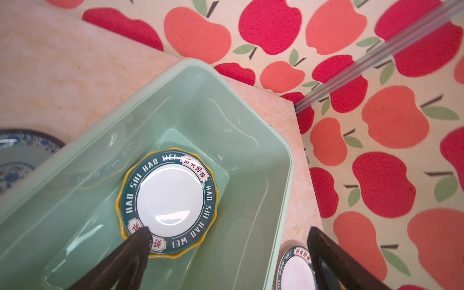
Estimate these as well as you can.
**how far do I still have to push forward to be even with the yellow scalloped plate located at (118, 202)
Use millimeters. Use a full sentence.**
Only counting the approach direction, the yellow scalloped plate located at (118, 202) is forward of the fingertip plane by 145 millimeters.

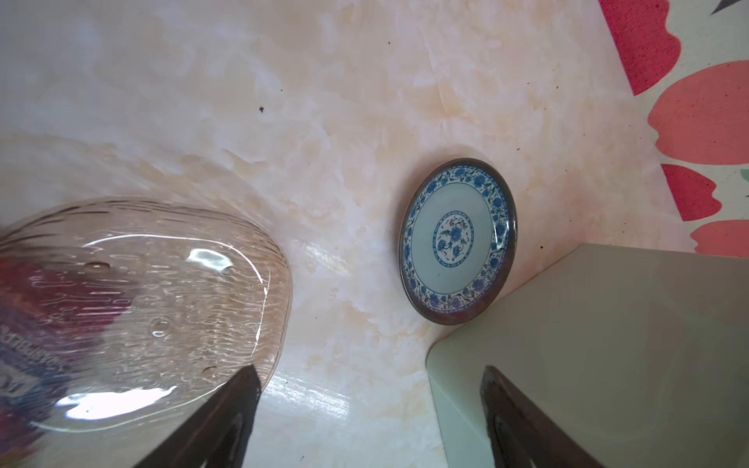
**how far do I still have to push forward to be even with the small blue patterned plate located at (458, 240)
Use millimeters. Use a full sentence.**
Only counting the approach direction, the small blue patterned plate located at (458, 240) is forward of the fingertip plane by 174 millimeters.

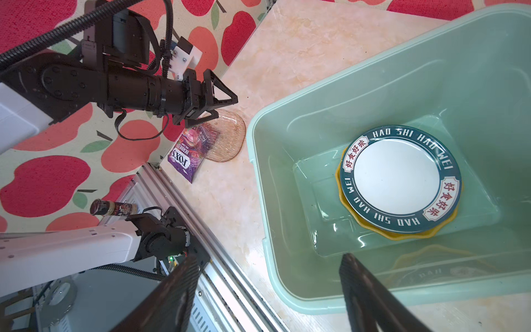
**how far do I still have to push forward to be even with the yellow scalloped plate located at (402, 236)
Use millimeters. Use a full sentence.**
Only counting the approach direction, the yellow scalloped plate located at (402, 236) is forward of the fingertip plane by 158 millimeters.

